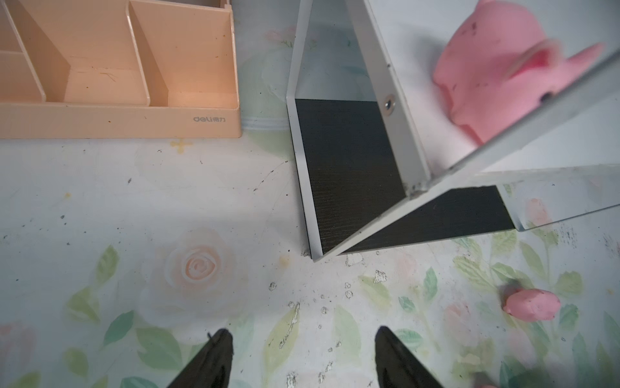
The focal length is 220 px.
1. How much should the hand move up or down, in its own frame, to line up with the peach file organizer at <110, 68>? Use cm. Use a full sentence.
The gripper's vertical error to the peach file organizer at <110, 68>, expressed in its own frame, is 10.7 cm up.
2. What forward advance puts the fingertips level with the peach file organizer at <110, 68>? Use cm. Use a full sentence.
Ignoring sideways offset, the peach file organizer at <110, 68> is ahead of the fingertips along the approach axis by 19.1 cm.
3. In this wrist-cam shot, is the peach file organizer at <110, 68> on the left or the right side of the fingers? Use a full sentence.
The lateral correction needed for the peach file organizer at <110, 68> is to the left.
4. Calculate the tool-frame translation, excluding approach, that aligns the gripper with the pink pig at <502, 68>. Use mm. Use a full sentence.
Aligning the claw with the pink pig at <502, 68> in the gripper's own frame takes 62 mm to the right and 94 mm up.
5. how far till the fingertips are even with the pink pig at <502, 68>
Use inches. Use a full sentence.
Only counting the approach direction, the pink pig at <502, 68> is forward of the fingertip plane by 0.6 in.
